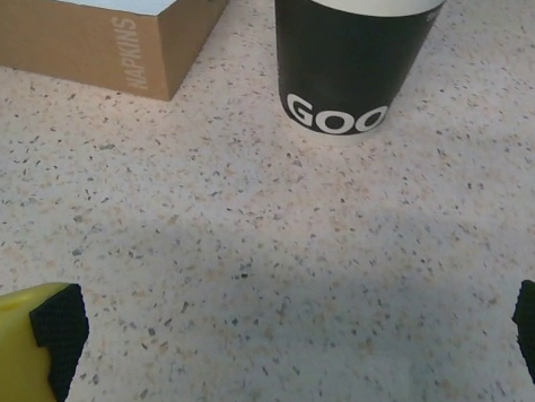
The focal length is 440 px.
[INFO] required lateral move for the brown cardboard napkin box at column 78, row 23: left
